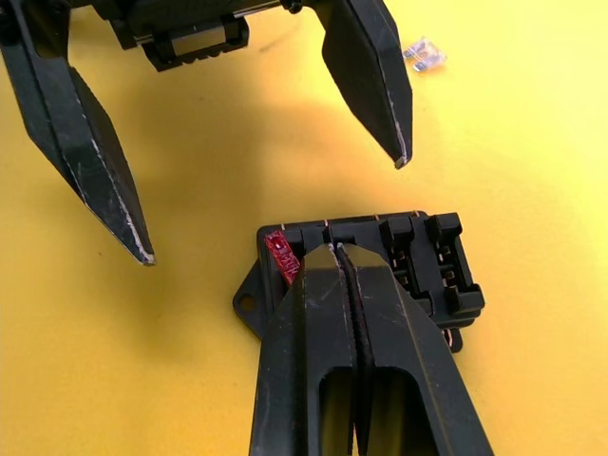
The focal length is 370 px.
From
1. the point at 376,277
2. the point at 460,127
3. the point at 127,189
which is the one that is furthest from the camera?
the point at 460,127

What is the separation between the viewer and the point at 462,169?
0.163 m

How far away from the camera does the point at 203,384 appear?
0.111 metres

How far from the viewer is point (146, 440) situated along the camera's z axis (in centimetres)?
10.3

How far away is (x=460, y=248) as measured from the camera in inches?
4.82

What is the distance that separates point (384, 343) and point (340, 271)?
20mm

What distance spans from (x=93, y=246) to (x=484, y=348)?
0.457 ft

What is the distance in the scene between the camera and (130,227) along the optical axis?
9.4cm

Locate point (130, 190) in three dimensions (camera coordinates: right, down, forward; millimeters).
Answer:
(-48, -10, 102)

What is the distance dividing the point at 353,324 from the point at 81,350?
90 mm

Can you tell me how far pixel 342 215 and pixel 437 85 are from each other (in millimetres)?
94

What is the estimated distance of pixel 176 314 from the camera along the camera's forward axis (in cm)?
11.8

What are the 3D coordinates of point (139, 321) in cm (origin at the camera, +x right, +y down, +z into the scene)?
(-5.2, 3.0, 11.6)

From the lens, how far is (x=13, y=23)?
3.68 inches

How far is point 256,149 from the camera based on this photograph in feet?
0.497

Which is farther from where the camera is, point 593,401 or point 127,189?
point 593,401

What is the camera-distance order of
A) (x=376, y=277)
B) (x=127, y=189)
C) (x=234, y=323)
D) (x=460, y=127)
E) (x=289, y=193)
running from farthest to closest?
(x=460, y=127) → (x=289, y=193) → (x=234, y=323) → (x=127, y=189) → (x=376, y=277)

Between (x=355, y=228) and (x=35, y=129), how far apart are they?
9.6 centimetres

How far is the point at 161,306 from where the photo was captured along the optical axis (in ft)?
0.389

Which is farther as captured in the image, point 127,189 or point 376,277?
point 127,189

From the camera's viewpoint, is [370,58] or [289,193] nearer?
[370,58]

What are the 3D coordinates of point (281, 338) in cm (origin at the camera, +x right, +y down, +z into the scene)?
(-0.4, 1.9, 6.4)
